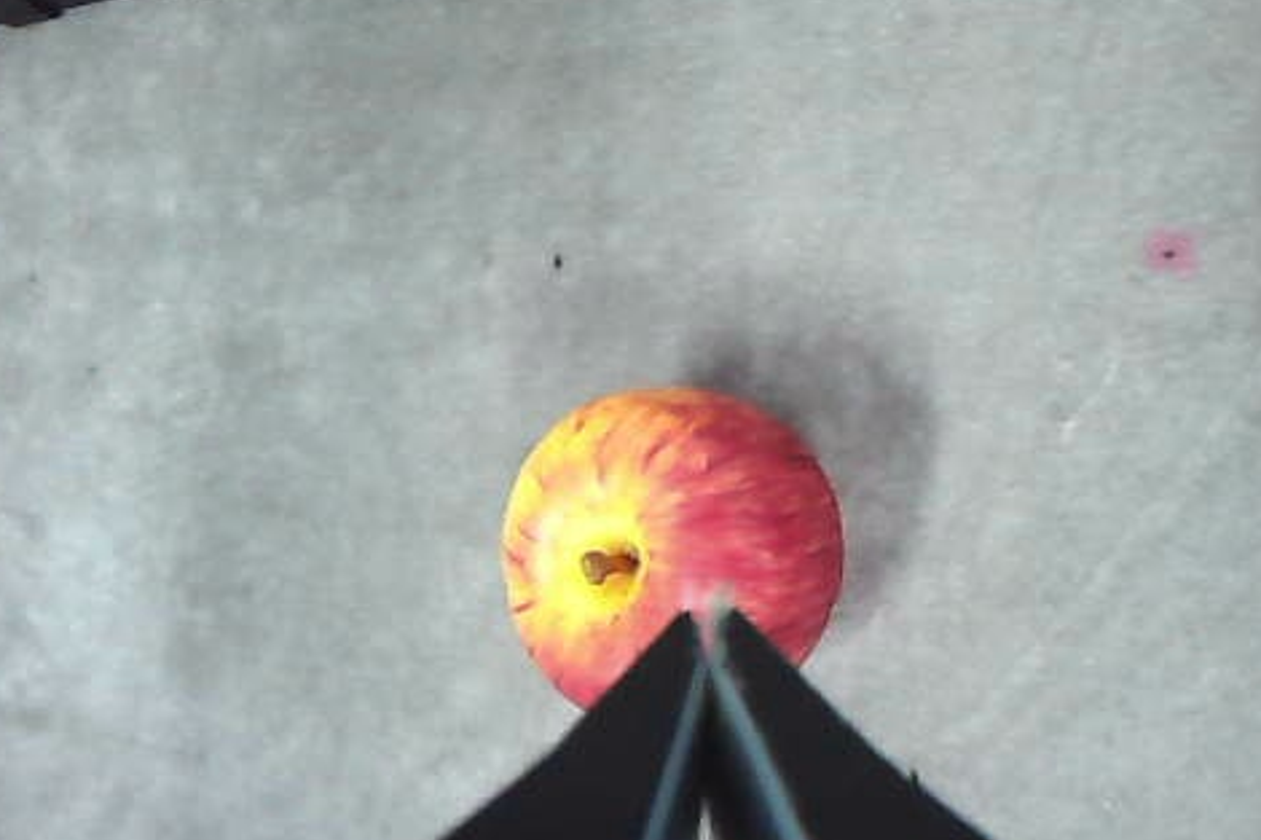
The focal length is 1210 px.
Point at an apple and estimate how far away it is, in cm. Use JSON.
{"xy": [672, 503], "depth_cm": 24.6}
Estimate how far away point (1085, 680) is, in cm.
27.1
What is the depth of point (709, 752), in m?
0.116
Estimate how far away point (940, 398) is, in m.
0.291
